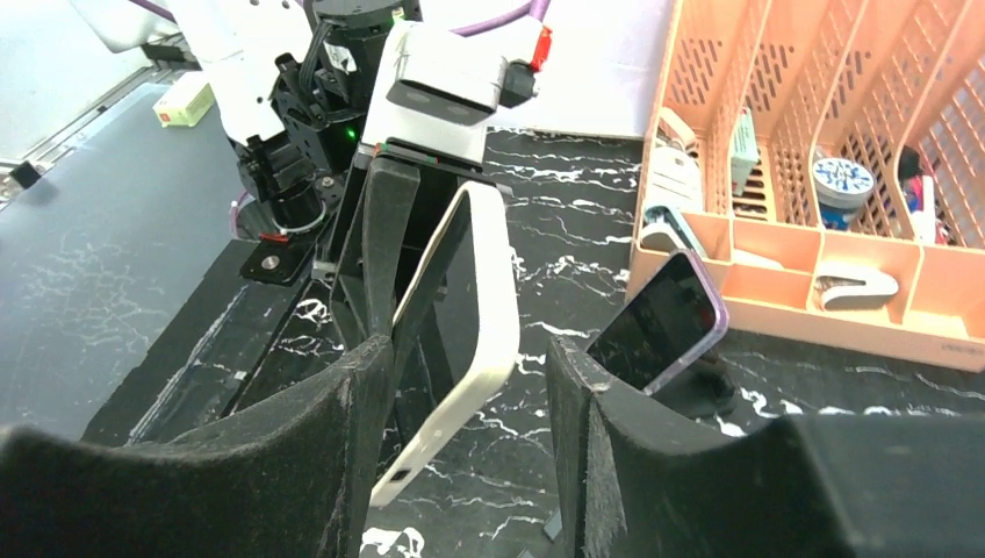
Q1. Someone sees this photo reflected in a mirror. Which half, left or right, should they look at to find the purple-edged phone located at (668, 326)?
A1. Left.

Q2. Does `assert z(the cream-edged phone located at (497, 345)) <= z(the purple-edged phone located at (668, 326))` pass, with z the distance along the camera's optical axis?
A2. Yes.

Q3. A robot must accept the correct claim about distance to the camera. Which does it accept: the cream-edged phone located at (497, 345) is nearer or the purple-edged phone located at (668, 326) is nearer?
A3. The cream-edged phone is nearer.

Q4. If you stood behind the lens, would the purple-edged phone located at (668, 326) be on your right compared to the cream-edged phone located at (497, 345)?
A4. Yes.

